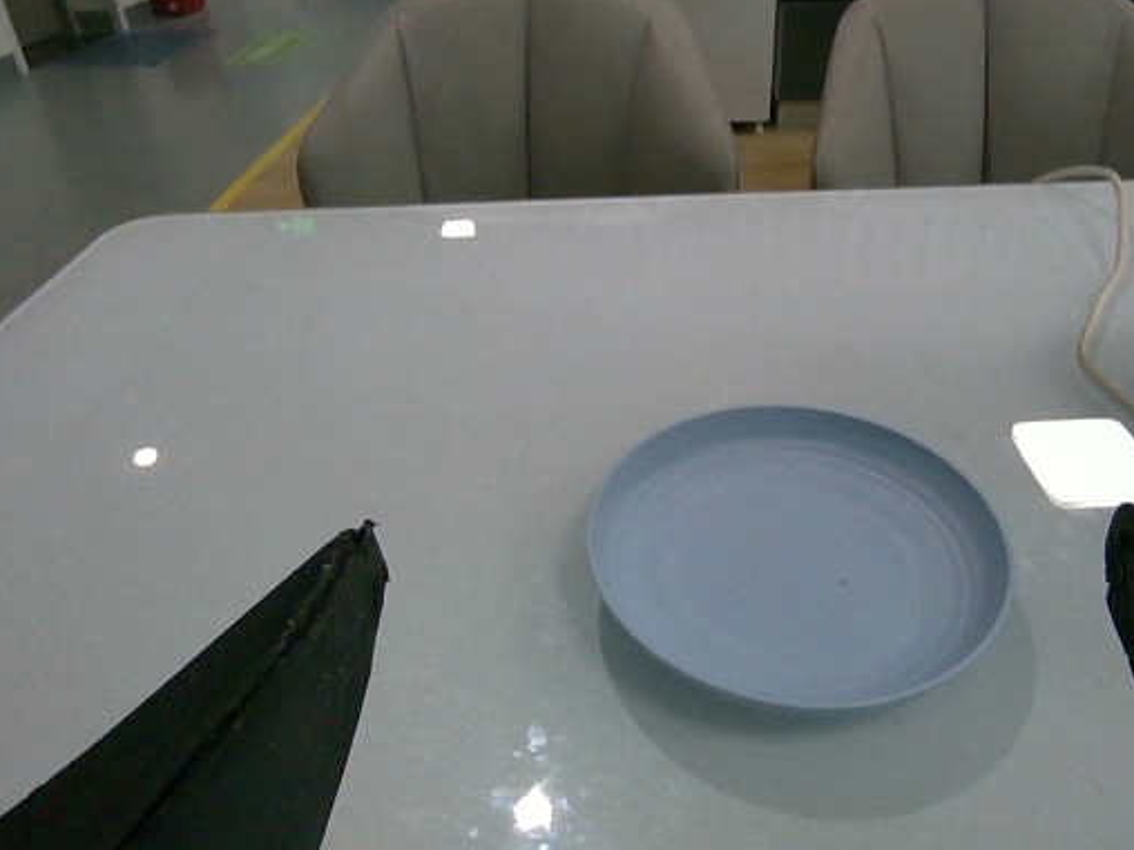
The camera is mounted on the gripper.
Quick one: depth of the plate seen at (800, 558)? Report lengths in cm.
43.5 cm
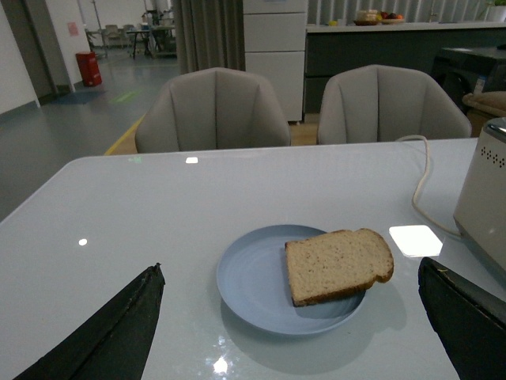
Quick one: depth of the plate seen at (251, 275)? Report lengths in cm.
44.2 cm
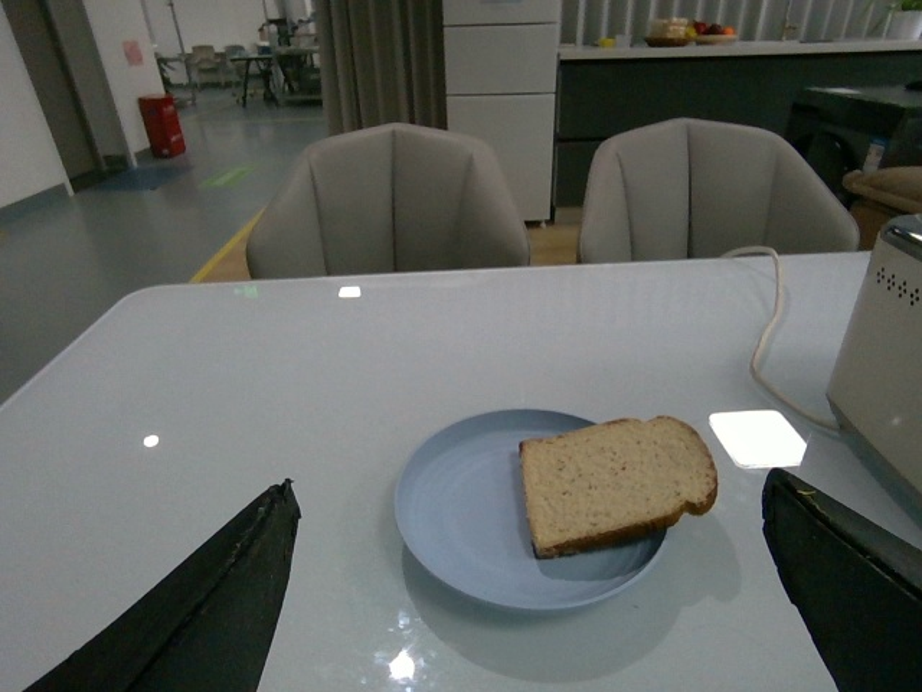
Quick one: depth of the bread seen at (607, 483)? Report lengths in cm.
40.7 cm
